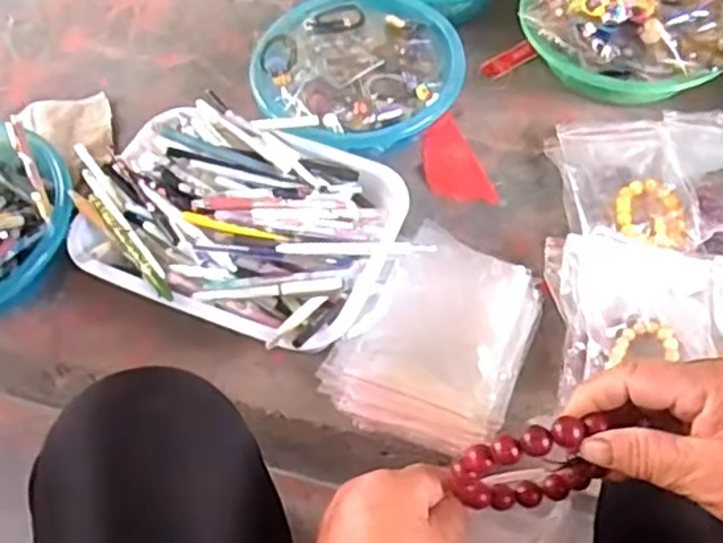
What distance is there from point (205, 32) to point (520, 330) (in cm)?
56.8

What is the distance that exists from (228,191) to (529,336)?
0.304 m

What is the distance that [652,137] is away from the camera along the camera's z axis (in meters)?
0.807

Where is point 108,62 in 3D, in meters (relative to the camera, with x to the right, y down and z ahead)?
(-0.311, -0.258, 0.936)

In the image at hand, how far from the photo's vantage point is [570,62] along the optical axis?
81.1 cm

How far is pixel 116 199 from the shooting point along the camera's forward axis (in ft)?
2.375

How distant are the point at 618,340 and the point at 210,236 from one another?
37.2 cm

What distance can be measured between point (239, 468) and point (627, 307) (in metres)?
0.412

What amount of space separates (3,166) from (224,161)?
254mm

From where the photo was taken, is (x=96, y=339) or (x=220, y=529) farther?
(x=96, y=339)

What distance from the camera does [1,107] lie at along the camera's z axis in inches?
35.32

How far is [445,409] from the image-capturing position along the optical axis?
0.648 meters

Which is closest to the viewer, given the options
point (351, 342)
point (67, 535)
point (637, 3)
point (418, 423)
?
point (67, 535)

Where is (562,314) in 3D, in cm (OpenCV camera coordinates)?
(18.6, 4.0, 70.2)

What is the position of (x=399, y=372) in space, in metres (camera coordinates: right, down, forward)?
(0.034, 0.091, 0.682)

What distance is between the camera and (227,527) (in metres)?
0.397

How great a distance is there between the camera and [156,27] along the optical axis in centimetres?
97.5

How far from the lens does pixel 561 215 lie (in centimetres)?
78.1

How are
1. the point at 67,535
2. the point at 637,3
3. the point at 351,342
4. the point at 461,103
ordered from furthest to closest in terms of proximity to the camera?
the point at 461,103
the point at 637,3
the point at 351,342
the point at 67,535

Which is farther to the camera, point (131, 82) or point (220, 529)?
point (131, 82)

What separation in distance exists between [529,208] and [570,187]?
47 mm

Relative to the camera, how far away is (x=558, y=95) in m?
0.888

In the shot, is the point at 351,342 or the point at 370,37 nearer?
the point at 351,342
